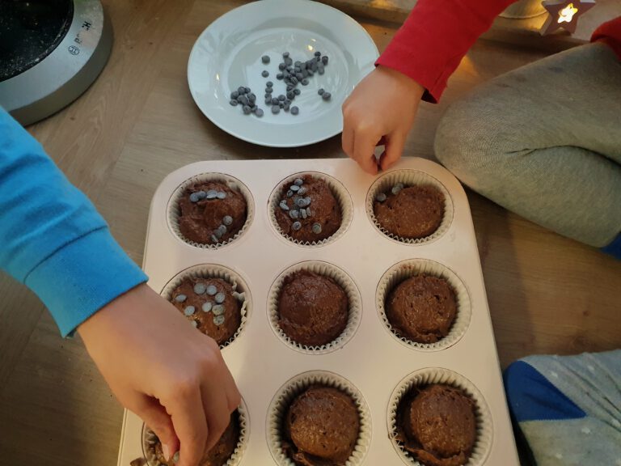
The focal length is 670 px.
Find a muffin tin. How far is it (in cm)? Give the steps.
Location: (370, 329)
Opposite edges: (150, 216), (503, 391)
Span in the image = sqrt((503 - 150)^2 + (391 - 216)^2) = 394 px
Actual span ≈ 29.0 cm
Depth = focal length * actual span / span in the image = 670 * 29.0 / 394 = 49.3 cm
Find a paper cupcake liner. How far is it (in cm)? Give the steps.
Location: (297, 389)
Opposite edges: (268, 412), (370, 415)
Span in the image = sqrt((370 - 268)^2 + (415 - 412)^2) = 102 px
Actual span ≈ 7.2 cm
Depth = focal length * actual span / span in the image = 670 * 7.2 / 102 = 47.3 cm
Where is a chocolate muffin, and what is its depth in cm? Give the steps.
Location: (312, 308)
Opposite edges: (293, 273), (329, 342)
Span in the image = sqrt((329 - 293)^2 + (342 - 273)^2) = 78 px
Actual span ≈ 5.7 cm
Depth = focal length * actual span / span in the image = 670 * 5.7 / 78 = 49.0 cm
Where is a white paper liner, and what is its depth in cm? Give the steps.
Location: (340, 281)
Opposite edges: (268, 296), (361, 313)
Span in the image = sqrt((361 - 268)^2 + (313 - 296)^2) = 95 px
Actual span ≈ 7.1 cm
Depth = focal length * actual span / span in the image = 670 * 7.1 / 95 = 50.1 cm
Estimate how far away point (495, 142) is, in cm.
53.9
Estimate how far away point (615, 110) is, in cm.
54.3
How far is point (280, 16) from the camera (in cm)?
67.8
